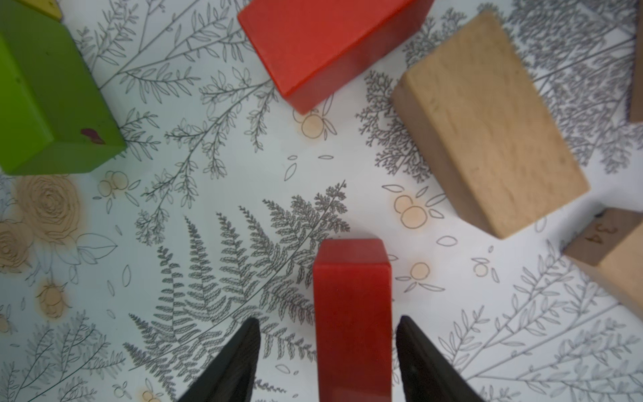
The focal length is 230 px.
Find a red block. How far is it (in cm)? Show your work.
Position in the image: (351, 268)
Opposite edges: (315, 321), (391, 320)
Apparent size = sqrt((391 - 315)^2 + (321 - 320)^2) = 76 px
Actual size: about 2.7 cm
Depth = focal length * actual size / apparent size = 230 * 2.7 / 76 = 8.2 cm
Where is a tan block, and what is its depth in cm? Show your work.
Position in the image: (470, 106)
Opposite edges: (436, 48), (537, 219)
Apparent size = sqrt((537 - 436)^2 + (219 - 48)^2) = 199 px
Actual size: about 5.8 cm
Depth = focal length * actual size / apparent size = 230 * 5.8 / 199 = 6.7 cm
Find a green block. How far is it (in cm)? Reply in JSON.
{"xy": [59, 131], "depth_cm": 8.8}
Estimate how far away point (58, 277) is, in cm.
13.2
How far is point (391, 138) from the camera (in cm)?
9.9
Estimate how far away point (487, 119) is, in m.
0.067
